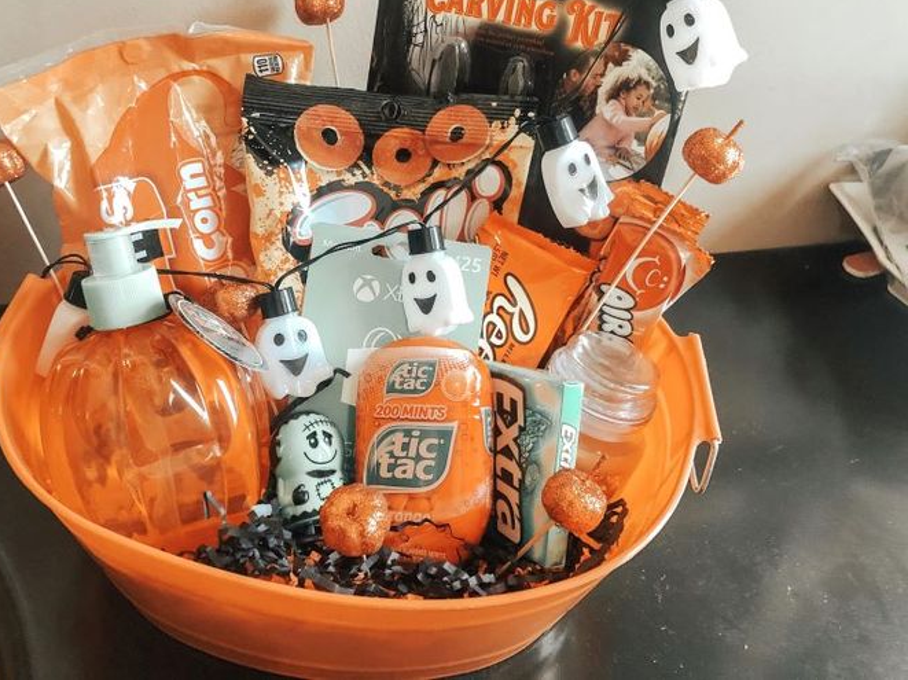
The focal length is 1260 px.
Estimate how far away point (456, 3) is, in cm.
67.7
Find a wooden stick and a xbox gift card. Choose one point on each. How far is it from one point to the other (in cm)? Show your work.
Wooden stick: at (647, 238), depth ≈ 65.2 cm
Xbox gift card: at (372, 308), depth ≈ 66.6 cm
Difference in the image plane ≈ 14.7 cm
Depth difference = 66.6 - 65.2 = 1.4 cm
Straight-line distance = sqrt(difference in the image plane^2 + depth difference^2) = sqrt(14.7^2 + 1.4^2) = 14.8 cm
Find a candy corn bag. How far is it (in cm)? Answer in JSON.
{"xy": [147, 135], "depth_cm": 67.5}
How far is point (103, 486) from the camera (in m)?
0.600
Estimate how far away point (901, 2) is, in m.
0.777
